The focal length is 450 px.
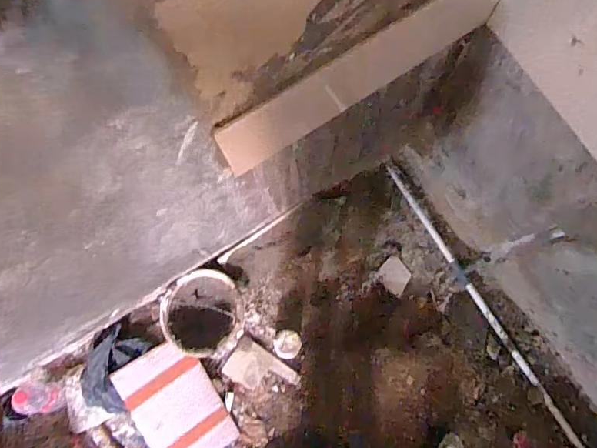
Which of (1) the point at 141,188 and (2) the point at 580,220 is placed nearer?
(1) the point at 141,188

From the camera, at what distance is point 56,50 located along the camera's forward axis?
394 millimetres

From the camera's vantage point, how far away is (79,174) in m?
0.57

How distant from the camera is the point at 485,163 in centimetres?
124.9

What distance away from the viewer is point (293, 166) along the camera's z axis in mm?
1089

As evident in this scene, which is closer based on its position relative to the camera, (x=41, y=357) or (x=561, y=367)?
(x=41, y=357)

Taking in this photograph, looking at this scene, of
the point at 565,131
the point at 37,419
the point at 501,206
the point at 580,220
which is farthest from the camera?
the point at 37,419

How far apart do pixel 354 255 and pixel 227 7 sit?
4.608ft

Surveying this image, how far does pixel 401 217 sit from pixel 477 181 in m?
0.50

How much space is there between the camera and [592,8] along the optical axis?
704 millimetres

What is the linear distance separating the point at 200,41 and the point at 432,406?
1.54m

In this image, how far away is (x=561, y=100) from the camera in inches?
34.36

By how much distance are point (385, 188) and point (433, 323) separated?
22.41 inches

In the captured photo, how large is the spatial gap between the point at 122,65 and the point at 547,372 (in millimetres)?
1783

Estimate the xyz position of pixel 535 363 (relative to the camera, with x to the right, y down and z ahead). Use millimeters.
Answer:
(893, 525, 1674)

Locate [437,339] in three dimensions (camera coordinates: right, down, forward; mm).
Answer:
(529, 438, 1698)

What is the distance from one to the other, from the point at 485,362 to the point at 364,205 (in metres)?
0.74

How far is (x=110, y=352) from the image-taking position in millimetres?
1442

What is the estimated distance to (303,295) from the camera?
168.8 cm

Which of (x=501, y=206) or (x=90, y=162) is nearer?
(x=90, y=162)

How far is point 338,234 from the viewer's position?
5.474ft

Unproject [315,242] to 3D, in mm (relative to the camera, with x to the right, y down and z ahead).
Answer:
(60, 65, 1612)

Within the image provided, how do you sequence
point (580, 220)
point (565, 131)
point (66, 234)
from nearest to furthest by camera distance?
point (66, 234), point (565, 131), point (580, 220)
